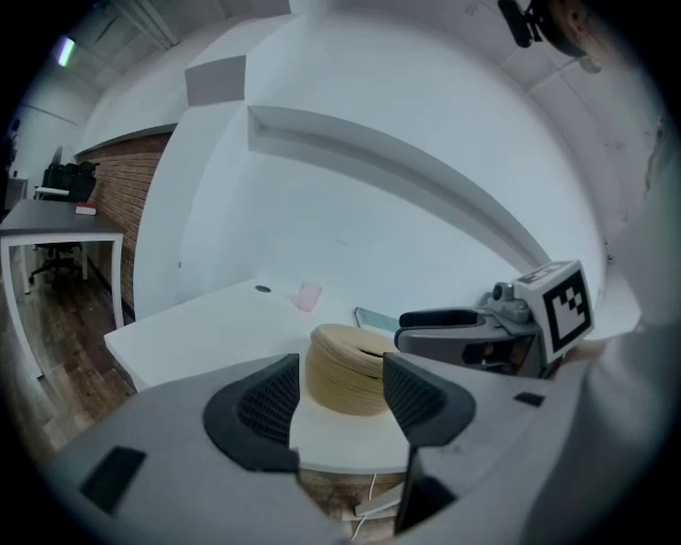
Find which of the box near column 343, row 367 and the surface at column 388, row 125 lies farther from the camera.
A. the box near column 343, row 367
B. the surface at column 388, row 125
B
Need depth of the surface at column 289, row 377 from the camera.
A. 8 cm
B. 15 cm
A
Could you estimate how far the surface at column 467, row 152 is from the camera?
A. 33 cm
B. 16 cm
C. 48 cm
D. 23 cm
C
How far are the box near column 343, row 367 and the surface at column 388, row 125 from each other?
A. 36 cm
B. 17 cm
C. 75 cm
C
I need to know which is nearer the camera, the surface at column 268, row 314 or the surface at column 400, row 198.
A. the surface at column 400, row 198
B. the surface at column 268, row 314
B
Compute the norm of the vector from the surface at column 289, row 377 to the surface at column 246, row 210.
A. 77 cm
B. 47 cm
A
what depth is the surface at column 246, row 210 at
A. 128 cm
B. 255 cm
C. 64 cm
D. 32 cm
C
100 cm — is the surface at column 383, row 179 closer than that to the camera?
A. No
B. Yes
B
